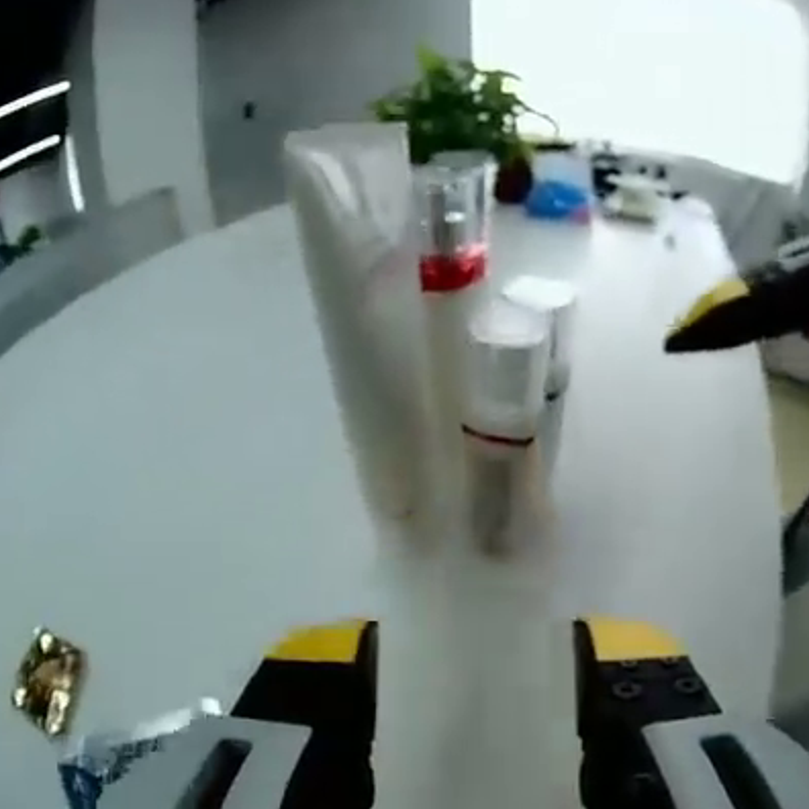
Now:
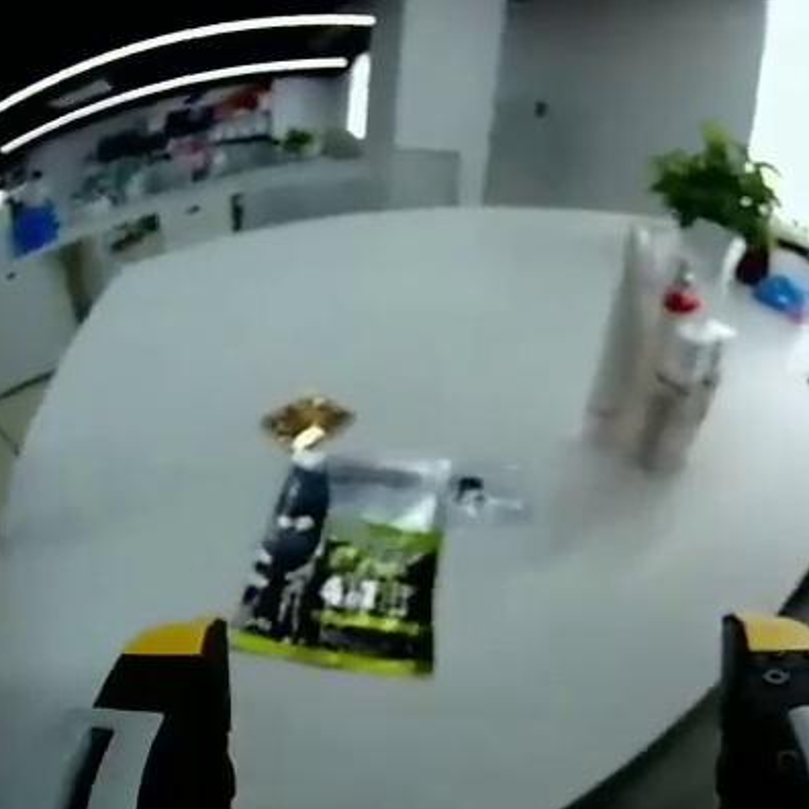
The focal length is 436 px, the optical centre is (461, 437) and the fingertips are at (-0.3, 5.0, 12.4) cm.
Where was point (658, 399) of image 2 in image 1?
[485, 461]
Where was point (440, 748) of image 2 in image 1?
out of view
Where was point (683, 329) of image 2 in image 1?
[480, 325]
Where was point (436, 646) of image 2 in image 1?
out of view
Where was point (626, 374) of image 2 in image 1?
[407, 445]
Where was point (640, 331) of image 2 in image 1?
[398, 364]
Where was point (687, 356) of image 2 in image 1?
[508, 375]
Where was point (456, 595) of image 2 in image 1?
out of view
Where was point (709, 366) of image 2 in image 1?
[550, 364]
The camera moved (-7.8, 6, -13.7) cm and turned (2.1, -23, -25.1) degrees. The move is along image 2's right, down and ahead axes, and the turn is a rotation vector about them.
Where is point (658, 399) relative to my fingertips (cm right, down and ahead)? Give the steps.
Same point in image 1: (485, 461)
Lens distortion: small
With the camera's turn undone = (485, 461) rotated by (-2.1, 23, 25.1) degrees = (651, 530)
Shift in y = 530 − 399 = 131 px
Pixels from centre = 530 − 437 = 93 px
Depth = (focal length × move down − pixels from centre × move ahead) / shift = (436 × 6 − 93 × (-13.7)) / 131 = (2616 − (-1274.1)) / 131 = 3890.1 / 131 = 29.7 cm
Right of the camera ≈ 14.5 cm
Down from the camera ≈ -2.8 cm
From the fingertips = (right, down, depth) − fingertips = (14.5, -2.8, 29.7) − (-0.3, 5.0, 12.4) = (14.8, -7.8, 17.3) cm
Between the fingers? no
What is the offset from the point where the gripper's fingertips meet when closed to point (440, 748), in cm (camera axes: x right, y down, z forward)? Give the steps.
Same point in image 1: out of view, so can't triangulate
Depth by eye ≈ 17.0 cm
Right of the camera ≈ -1.0 cm
Down from the camera ≈ 15.0 cm
From the fingertips = (right, down, depth) − fingertips = (-1.0, 15.0, 17.0) − (-0.3, 5.0, 12.4) = (-0.7, 10.0, 4.6) cm
Between the fingers? no
